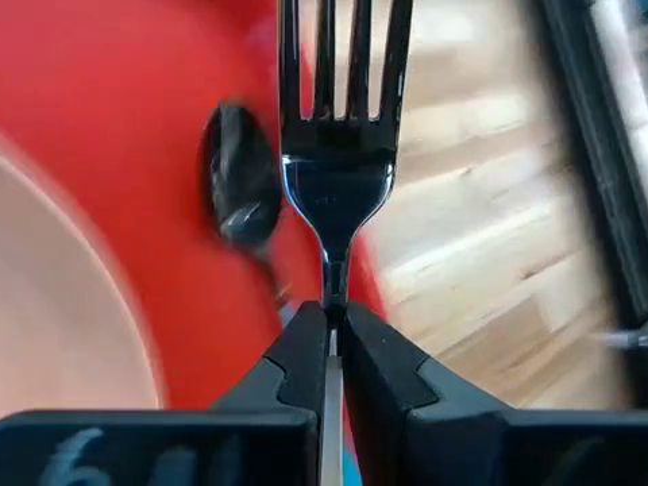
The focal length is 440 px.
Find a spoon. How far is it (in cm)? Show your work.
Pixel: (243, 182)
Edge pixels: (210, 210), (280, 202)
Size in the image = √((280 - 210)² + (210 - 202)²) = 70 px
True size ≈ 3.1 cm
Depth = focal length · true size / size in the image = 440 · 3.1 / 70 = 19.5 cm
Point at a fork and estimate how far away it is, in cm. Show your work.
Pixel: (339, 149)
Edge pixels: (281, 164), (394, 164)
Size in the image = 394 - 281 = 113 px
True size ≈ 2.5 cm
Depth = focal length · true size / size in the image = 440 · 2.5 / 113 = 9.7 cm
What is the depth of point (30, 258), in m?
0.147
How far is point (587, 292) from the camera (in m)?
0.345
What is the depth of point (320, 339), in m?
0.082
